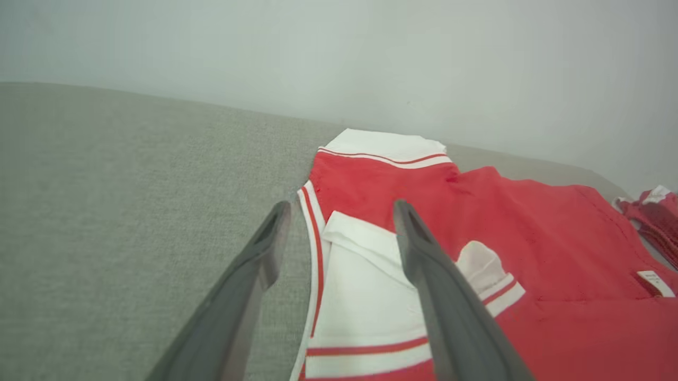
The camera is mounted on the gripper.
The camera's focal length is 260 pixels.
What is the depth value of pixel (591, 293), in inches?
approximately 8.0 in
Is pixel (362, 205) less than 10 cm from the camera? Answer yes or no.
no
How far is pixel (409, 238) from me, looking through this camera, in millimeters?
approximately 83 mm
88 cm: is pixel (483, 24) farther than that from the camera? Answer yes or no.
no
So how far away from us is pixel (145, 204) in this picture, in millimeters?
approximately 170 mm
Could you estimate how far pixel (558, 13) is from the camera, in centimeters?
approximately 39.7 cm
